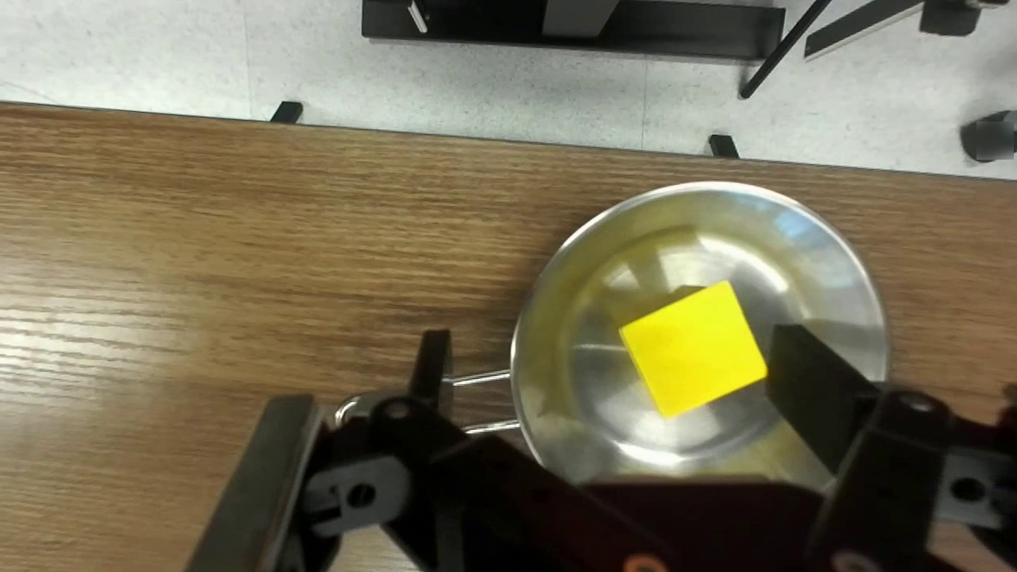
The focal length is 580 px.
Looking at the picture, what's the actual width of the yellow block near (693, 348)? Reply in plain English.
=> Around 4.2cm, I'd say.
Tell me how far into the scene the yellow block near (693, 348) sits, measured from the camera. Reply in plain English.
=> Roughly 21.1cm from the viewpoint.
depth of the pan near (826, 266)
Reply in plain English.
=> 22.0cm.
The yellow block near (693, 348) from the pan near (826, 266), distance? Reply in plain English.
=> About 6.2cm apart.
